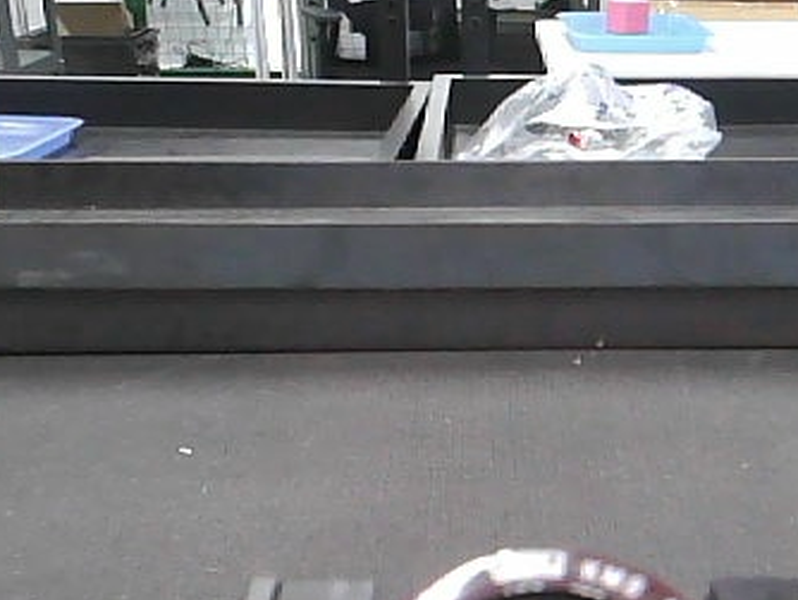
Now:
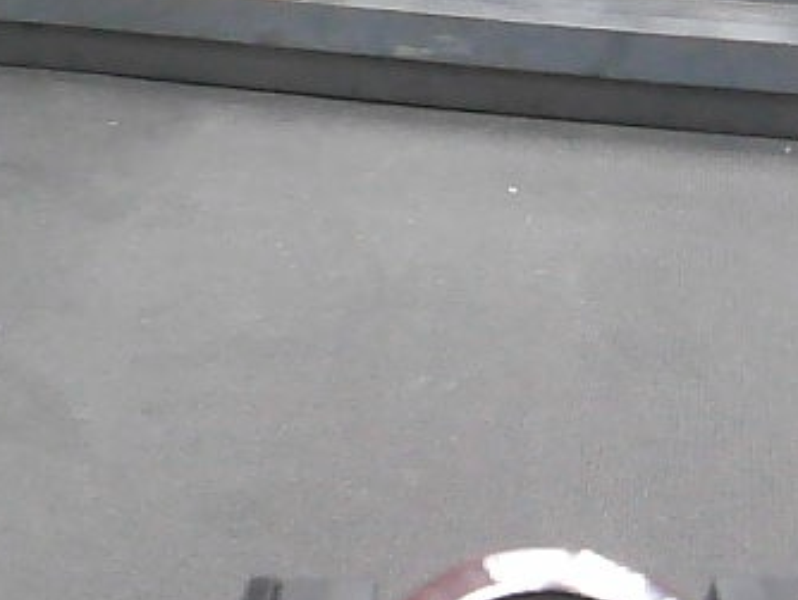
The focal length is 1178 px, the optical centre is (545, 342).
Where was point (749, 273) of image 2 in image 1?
[542, 531]
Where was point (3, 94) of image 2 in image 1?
out of view
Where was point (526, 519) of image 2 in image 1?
out of view
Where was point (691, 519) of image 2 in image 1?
out of view
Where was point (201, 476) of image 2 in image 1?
out of view
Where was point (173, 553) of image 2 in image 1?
out of view
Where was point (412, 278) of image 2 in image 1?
out of view
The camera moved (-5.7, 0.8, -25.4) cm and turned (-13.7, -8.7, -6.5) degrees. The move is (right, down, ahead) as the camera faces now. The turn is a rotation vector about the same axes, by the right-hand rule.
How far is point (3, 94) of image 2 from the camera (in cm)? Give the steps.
In image 1: out of view, so can't triangulate
Depth by eye ≈ 91.5 cm
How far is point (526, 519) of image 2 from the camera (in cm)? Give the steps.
In image 1: out of view, so can't triangulate
Depth by eye ≈ 56.9 cm
